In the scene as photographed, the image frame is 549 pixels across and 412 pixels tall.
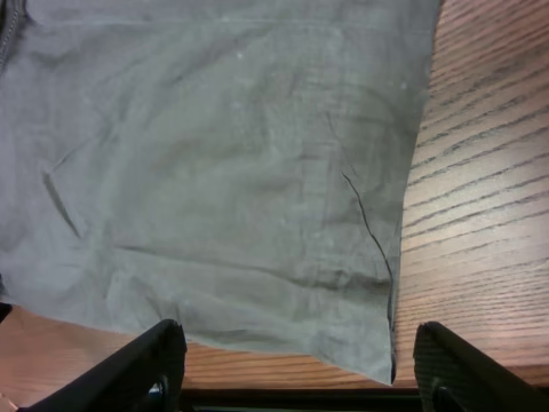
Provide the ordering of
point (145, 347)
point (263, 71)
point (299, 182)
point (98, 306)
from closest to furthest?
point (145, 347) → point (263, 71) → point (299, 182) → point (98, 306)

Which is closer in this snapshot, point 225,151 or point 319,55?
point 319,55

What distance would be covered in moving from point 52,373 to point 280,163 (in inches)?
23.39

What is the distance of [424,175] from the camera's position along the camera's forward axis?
0.595 ft

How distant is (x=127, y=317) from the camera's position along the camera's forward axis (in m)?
0.389

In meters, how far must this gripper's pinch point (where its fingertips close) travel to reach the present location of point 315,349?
0.205

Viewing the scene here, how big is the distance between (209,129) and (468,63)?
13.8 centimetres

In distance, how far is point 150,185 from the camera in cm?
26.7

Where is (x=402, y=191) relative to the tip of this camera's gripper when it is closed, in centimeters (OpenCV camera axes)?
(6.1, -4.2, 9.7)

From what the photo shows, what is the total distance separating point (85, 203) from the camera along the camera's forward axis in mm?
309

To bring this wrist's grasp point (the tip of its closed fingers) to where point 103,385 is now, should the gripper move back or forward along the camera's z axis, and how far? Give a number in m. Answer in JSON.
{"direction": "back", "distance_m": 0.032}

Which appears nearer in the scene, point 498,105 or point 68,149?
point 498,105

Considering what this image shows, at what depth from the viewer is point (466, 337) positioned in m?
0.227

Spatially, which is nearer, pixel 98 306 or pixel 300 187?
pixel 300 187

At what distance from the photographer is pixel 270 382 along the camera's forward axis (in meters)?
0.352

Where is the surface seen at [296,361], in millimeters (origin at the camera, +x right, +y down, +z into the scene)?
(19, 132, 315)

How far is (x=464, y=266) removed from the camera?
0.655 feet

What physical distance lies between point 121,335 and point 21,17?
1.054 feet

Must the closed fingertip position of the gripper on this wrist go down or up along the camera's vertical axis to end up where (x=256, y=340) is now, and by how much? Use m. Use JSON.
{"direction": "down", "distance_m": 0.076}

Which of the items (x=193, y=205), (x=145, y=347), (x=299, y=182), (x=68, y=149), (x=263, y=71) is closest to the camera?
(x=145, y=347)

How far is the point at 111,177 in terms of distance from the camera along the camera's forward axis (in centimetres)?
27.8

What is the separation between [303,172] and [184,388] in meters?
0.346

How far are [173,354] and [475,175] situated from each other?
153 mm

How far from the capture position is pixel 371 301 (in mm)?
239

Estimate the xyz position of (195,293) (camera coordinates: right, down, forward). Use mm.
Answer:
(-66, 74, 318)

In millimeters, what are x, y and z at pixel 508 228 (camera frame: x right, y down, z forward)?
(118, 11, 178)

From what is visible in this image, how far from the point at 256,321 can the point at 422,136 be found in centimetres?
19.7
